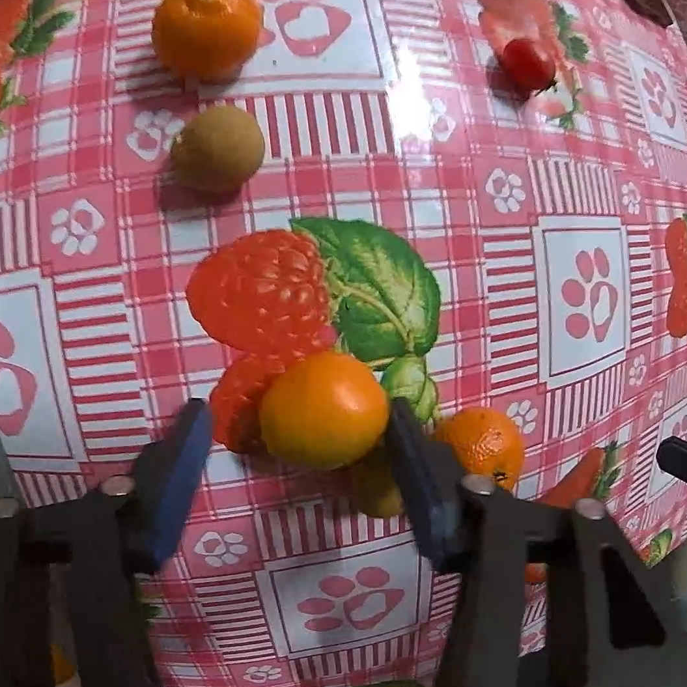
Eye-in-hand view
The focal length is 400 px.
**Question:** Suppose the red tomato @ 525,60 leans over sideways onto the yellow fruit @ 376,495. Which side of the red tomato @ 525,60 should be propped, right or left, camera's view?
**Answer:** left

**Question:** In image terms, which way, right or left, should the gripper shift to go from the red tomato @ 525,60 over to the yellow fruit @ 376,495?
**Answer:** left

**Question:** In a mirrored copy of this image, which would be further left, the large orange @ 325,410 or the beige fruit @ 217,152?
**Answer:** the large orange

